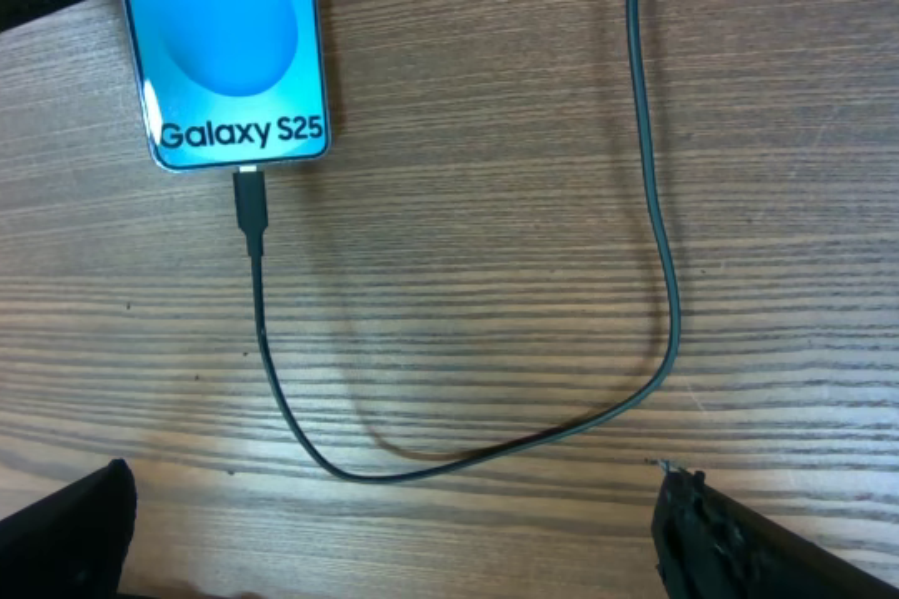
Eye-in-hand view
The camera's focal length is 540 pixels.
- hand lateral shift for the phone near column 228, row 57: Left by 3 in
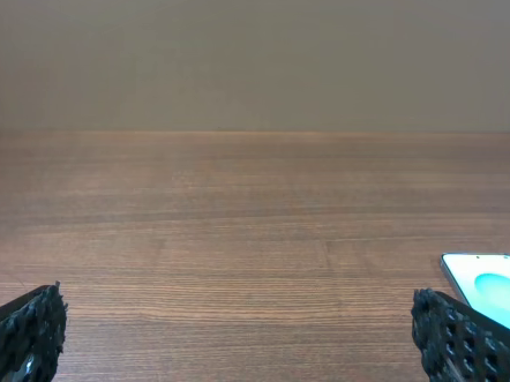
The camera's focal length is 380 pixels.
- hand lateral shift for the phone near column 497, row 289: Right by 8 in
